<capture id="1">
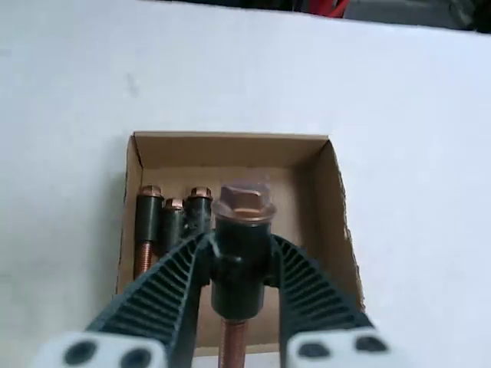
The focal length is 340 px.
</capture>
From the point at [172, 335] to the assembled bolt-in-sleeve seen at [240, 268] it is 1.5 inches.
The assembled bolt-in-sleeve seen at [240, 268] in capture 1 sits 4.5 inches from the camera.
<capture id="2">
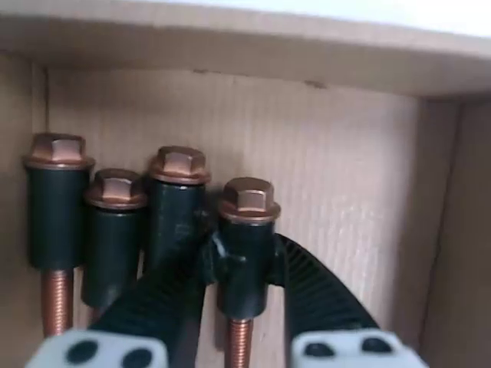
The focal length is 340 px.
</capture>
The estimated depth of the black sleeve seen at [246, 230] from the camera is 4.2 inches.
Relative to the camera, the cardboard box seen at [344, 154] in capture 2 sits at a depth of 5.0 inches.
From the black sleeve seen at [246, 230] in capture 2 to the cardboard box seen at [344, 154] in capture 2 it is 1.9 inches.
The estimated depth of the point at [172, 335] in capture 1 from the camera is 3.2 inches.
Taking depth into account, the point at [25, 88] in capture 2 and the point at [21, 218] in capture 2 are 1.6 inches apart.
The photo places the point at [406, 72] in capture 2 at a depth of 3.7 inches.
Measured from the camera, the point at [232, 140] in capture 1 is 9.9 inches away.
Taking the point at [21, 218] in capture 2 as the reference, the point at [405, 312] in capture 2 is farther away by 1.0 inches.
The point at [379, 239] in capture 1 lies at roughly 11.4 inches from the camera.
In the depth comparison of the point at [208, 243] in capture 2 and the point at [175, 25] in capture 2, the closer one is the point at [175, 25] in capture 2.
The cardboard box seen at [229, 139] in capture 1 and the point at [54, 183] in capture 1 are 5.4 inches apart.
